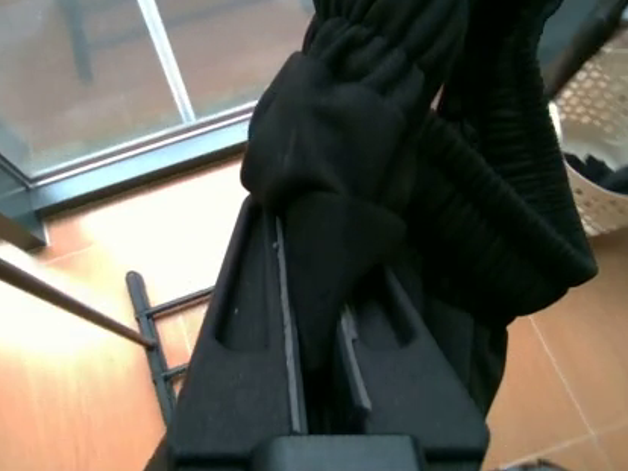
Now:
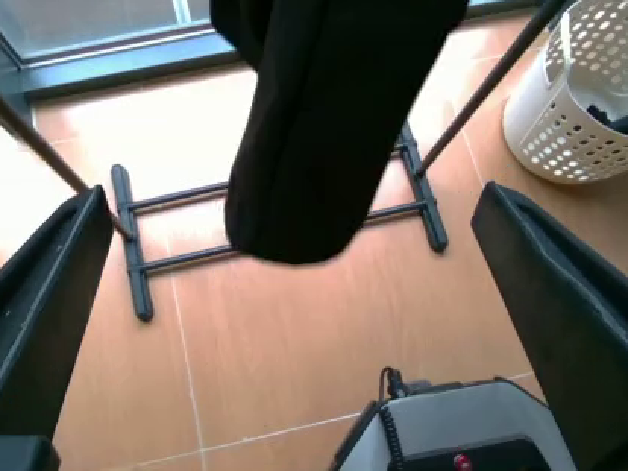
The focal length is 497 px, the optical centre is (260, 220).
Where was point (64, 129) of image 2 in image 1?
[77, 241]
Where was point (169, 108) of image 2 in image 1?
[175, 208]
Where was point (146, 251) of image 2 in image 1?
[168, 357]
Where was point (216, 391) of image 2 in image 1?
out of view
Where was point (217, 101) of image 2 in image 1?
[218, 195]
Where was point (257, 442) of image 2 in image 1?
out of view
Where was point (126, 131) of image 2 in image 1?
[136, 235]
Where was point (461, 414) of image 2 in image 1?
out of view
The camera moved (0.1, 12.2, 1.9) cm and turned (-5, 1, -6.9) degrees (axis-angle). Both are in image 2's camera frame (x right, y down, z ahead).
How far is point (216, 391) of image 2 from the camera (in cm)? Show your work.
In image 1: out of view, so can't triangulate
Estimated depth: about 112.2 cm
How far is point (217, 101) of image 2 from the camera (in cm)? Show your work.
In image 1: (218, 195)
Lens distortion: small
Without the rotation = (218, 195) rotated by (5, -1, 6.9) degrees = (215, 146)
Shift in y = 146 - 101 = 45 px
Pixels from centre = 146 - 220 = -74 px
Depth = (focal length * move down - pixels from centre * move ahead) / shift = (497 * 12.2 - (-74) * 1.9) / 45 = (6063.4 - (-140.6)) / 45 = 6204 / 45 = 137.9 cm
